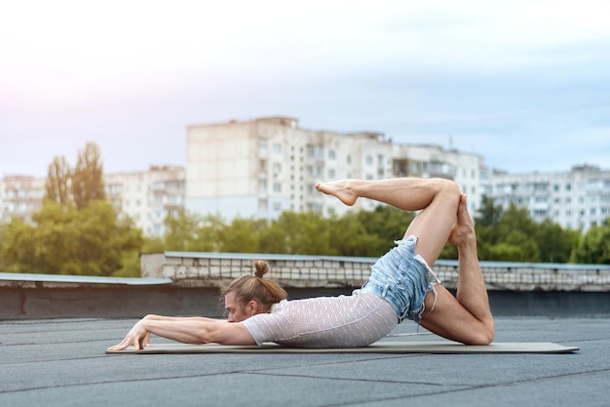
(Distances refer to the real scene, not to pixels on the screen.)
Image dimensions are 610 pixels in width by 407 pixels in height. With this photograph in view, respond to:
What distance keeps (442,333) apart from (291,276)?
9317mm

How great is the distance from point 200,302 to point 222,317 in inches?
27.5

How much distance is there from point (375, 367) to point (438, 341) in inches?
105

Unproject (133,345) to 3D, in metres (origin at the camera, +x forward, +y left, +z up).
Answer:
(7.04, 1.08, -0.89)

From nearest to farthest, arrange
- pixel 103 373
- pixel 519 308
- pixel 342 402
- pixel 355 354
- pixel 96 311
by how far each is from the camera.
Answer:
pixel 342 402, pixel 103 373, pixel 355 354, pixel 96 311, pixel 519 308

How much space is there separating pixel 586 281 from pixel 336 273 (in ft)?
19.4

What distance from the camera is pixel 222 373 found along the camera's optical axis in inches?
210

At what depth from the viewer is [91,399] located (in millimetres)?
4375

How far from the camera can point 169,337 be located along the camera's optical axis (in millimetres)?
6387

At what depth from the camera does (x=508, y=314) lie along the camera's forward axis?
18.5 meters

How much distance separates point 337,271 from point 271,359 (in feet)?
37.0

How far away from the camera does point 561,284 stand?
65.1ft

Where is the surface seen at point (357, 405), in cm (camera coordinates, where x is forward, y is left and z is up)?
(416, -20, -75)

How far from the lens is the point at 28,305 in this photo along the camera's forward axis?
12.4 meters

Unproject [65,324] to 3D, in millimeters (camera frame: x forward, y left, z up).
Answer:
(11094, 2385, -1205)

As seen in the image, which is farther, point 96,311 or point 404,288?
point 96,311

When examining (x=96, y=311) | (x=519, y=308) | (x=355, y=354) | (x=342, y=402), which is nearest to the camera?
(x=342, y=402)

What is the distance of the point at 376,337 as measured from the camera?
6.71 meters

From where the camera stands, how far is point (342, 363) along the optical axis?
19.1 feet

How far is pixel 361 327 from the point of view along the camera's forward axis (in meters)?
6.61

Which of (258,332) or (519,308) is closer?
(258,332)

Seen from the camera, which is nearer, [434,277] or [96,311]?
[434,277]

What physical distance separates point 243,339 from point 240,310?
0.17 m
